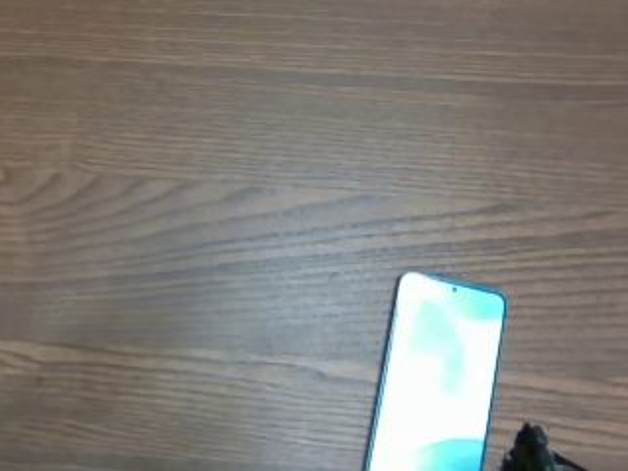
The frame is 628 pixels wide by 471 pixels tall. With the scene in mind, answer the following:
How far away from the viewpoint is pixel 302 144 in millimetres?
477

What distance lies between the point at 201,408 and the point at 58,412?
0.319 feet

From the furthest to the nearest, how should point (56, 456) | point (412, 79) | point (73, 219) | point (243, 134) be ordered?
1. point (412, 79)
2. point (243, 134)
3. point (73, 219)
4. point (56, 456)

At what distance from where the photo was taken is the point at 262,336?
0.443 metres

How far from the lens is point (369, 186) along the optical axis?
0.480m

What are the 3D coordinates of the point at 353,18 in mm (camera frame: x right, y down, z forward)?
(28, -166, 506)

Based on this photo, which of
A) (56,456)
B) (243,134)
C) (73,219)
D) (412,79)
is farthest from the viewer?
(412,79)

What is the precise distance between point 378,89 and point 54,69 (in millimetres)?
244

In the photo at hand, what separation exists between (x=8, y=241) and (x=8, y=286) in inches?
1.28

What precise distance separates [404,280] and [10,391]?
28.2 centimetres

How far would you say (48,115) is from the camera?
0.447 meters

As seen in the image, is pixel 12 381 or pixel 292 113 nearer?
pixel 12 381

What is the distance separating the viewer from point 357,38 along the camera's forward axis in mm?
503

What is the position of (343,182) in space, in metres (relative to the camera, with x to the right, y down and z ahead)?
(0.019, -0.038, 0.477)

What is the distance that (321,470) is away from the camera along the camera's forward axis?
1.418 ft

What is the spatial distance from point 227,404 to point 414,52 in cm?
29.8

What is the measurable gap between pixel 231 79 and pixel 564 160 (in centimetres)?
25.4

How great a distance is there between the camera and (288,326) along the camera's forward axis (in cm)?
44.8

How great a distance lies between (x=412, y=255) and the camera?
475mm

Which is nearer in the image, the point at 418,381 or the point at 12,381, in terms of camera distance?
the point at 12,381

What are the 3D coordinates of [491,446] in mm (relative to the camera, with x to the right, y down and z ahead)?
(118, 143, 457)

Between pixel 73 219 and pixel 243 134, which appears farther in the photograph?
pixel 243 134

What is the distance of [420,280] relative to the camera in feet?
1.521
